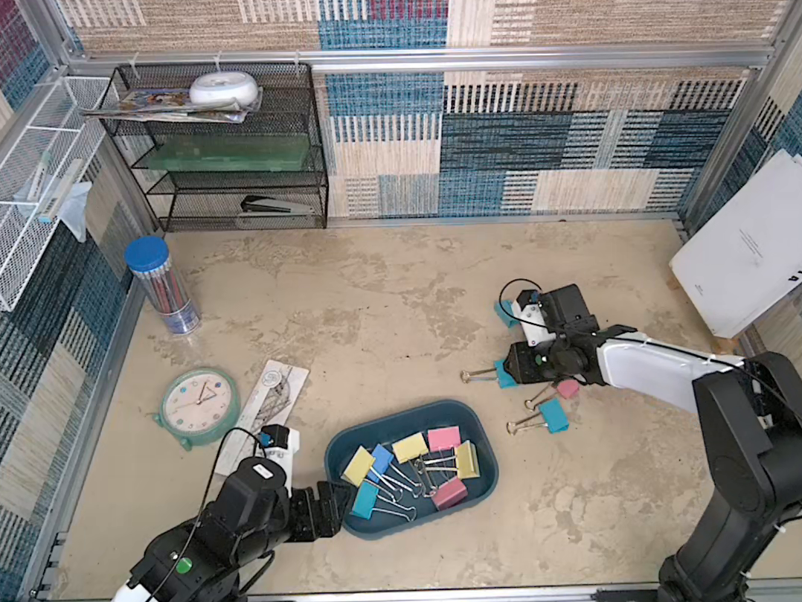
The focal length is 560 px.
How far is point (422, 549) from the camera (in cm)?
82.2
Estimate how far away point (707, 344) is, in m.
1.017
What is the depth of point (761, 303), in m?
0.904
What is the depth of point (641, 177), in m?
1.200
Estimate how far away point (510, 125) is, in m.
1.096
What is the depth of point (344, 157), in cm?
113.9
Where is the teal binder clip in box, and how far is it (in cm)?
(367, 494), 84.5 cm
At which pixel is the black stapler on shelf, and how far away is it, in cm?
(251, 202), 112.8 cm
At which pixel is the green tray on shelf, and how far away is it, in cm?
(231, 154), 98.5 cm
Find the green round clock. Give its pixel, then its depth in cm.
(200, 405), 93.6 cm
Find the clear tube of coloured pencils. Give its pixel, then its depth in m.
(147, 257), 0.929 m
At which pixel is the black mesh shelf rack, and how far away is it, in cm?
(237, 146), 108.6 cm
